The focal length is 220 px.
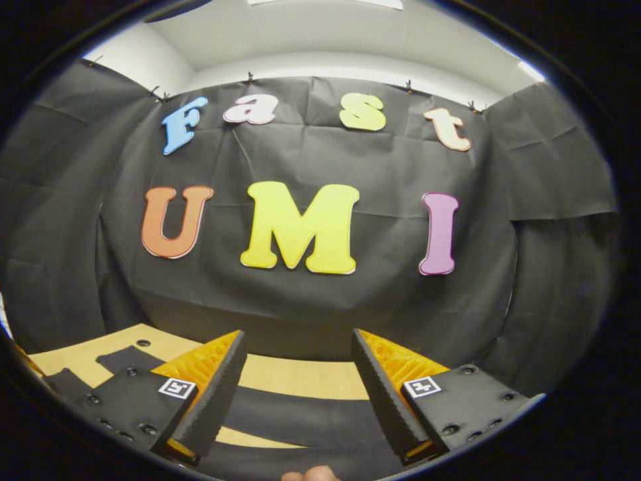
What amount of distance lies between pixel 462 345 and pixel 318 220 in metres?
0.797

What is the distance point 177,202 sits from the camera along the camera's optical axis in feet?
2.107

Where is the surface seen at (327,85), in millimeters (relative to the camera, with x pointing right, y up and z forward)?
(54, 750, 691)

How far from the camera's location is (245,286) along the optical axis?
0.598 meters

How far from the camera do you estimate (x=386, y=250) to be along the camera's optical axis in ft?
2.056

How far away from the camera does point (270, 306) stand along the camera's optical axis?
1.957 feet

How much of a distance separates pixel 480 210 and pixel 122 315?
5.052 ft

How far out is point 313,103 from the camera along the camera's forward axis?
680 millimetres

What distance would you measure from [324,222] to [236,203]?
287 mm

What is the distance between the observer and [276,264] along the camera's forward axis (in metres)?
0.613

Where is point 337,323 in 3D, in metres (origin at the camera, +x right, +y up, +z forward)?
(0.056, -0.283, 0.600)

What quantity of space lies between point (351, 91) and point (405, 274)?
0.846 metres

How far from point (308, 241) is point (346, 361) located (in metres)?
0.467

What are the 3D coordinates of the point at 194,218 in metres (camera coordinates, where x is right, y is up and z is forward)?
(-0.423, 0.089, 0.631)

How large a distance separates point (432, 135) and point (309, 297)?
83.0 centimetres

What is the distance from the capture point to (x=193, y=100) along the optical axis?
2.271 feet

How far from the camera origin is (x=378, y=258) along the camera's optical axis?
62.2cm

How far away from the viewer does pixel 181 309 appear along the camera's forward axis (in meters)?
0.594
